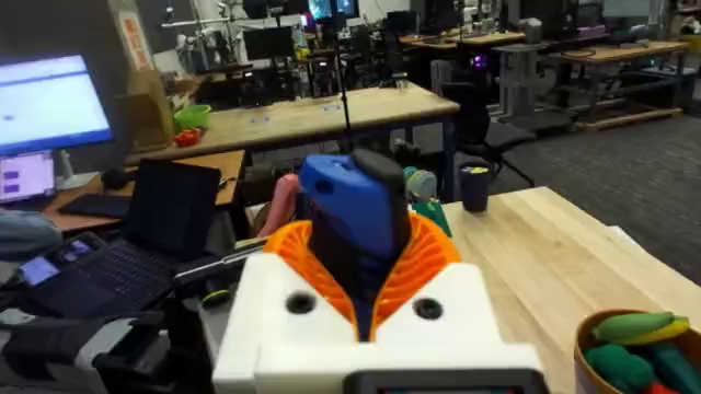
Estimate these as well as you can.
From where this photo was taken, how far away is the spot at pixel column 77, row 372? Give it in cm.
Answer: 34.3cm
